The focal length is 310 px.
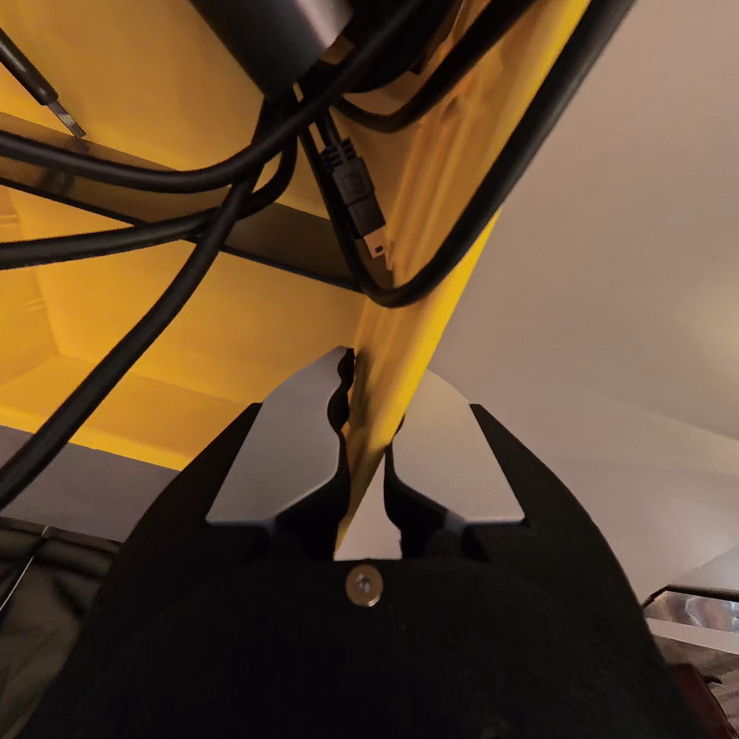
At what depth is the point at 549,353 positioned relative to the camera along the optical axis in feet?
0.573

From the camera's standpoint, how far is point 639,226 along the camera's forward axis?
13.8 cm

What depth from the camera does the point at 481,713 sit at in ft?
0.126

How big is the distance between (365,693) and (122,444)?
7.90 inches

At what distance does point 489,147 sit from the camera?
0.199ft

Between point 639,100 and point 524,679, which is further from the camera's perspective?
point 639,100

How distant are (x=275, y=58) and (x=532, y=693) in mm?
122

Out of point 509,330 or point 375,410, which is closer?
point 375,410

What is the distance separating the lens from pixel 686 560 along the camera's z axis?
264mm

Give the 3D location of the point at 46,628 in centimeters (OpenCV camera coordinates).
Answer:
(-35.5, 28.4, 34.1)

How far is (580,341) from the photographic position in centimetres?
16.9

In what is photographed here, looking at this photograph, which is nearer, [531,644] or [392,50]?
[531,644]

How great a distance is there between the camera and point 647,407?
188 mm

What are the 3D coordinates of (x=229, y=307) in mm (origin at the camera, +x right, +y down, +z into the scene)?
(-79, -35, 176)

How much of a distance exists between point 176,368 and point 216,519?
16.9 centimetres

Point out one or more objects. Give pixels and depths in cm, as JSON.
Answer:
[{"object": "small black plug", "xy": [361, 200], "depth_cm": 9.6}, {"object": "dark grey block", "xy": [280, 40], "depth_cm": 6.6}]

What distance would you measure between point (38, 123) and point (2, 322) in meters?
0.103

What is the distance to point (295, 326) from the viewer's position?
0.586 ft
